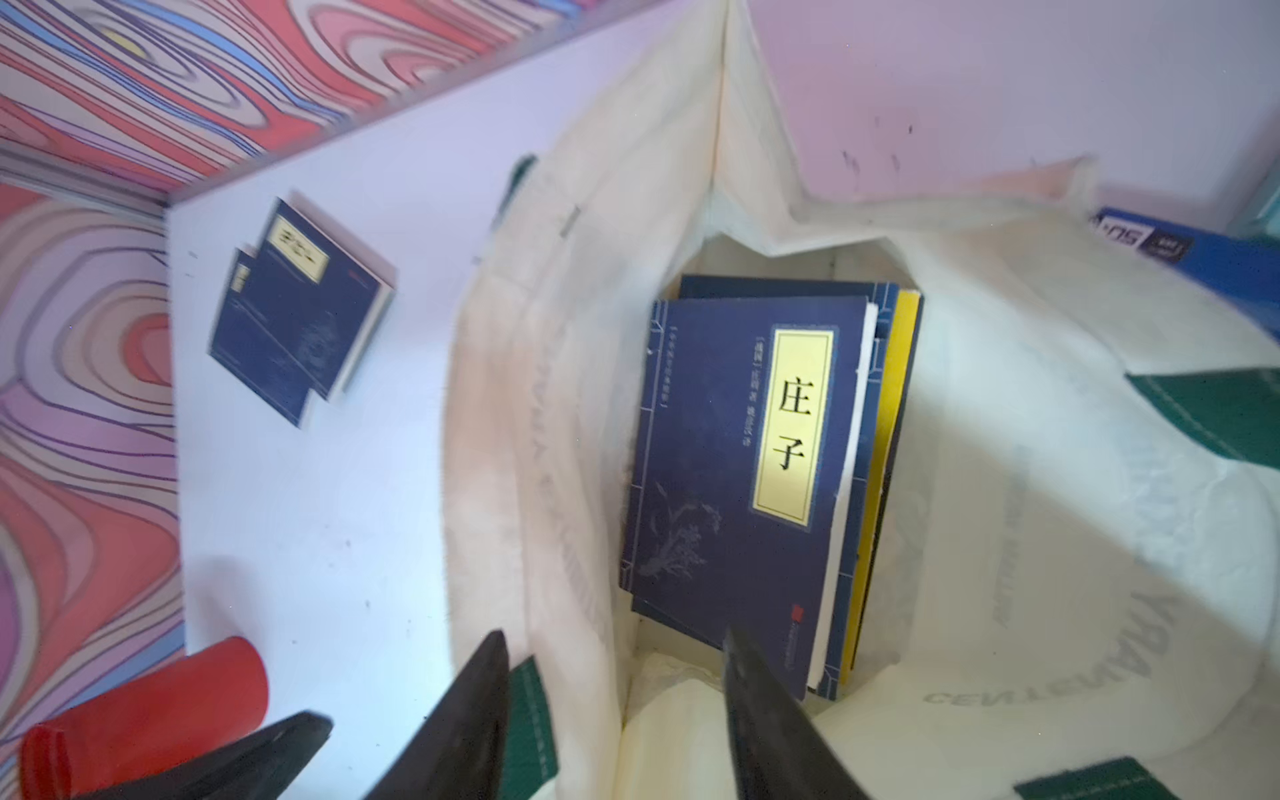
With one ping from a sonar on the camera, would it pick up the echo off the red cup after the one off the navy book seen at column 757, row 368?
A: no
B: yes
B

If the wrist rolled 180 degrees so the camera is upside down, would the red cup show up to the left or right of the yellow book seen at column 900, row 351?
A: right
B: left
A

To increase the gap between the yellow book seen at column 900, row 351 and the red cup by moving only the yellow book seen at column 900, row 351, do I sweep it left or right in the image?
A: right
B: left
A

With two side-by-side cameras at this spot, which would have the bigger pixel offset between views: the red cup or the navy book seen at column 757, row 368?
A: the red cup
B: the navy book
B

